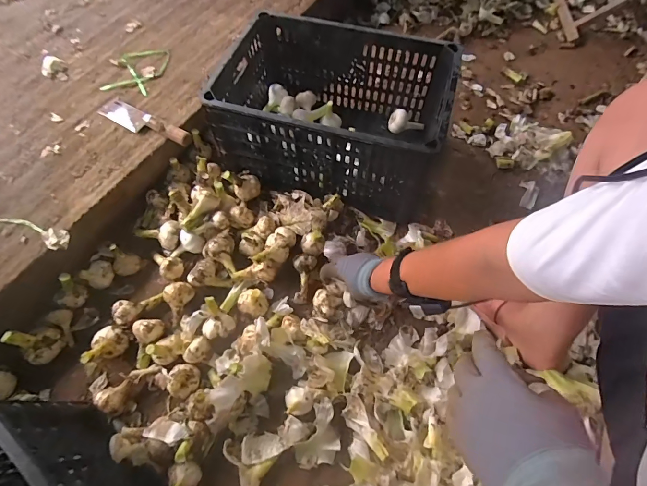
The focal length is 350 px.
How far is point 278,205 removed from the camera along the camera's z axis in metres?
0.781

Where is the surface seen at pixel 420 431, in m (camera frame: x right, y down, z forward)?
(0.158, 0.307, 0.576)

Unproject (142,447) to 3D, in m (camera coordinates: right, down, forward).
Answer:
(-0.288, 0.326, 0.560)

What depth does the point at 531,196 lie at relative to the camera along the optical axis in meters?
0.814

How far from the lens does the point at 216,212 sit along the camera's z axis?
729 mm

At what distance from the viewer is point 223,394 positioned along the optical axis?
1.860 ft

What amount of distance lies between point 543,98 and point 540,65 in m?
0.144

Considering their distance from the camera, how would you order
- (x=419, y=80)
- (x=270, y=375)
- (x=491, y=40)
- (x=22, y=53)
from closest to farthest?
(x=270, y=375), (x=419, y=80), (x=22, y=53), (x=491, y=40)

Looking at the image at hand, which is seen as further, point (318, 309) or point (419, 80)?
point (419, 80)

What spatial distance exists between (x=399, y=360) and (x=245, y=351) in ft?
0.914

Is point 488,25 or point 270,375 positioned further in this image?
point 488,25

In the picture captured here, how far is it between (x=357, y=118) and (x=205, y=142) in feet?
1.231

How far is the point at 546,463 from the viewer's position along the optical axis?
0.745ft

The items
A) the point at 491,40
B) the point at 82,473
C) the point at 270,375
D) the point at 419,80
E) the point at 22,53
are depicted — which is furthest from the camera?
the point at 491,40

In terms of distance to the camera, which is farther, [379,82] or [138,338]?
[379,82]

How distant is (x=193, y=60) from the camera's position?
0.872m

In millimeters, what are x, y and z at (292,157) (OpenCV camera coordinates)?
(-64, -172, 712)

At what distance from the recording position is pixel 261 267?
2.249 ft

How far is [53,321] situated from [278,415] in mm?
459

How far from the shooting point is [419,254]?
1.584ft

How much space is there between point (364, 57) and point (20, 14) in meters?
0.946

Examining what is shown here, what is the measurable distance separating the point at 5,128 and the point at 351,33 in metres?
0.779

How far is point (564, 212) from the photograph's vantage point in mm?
299
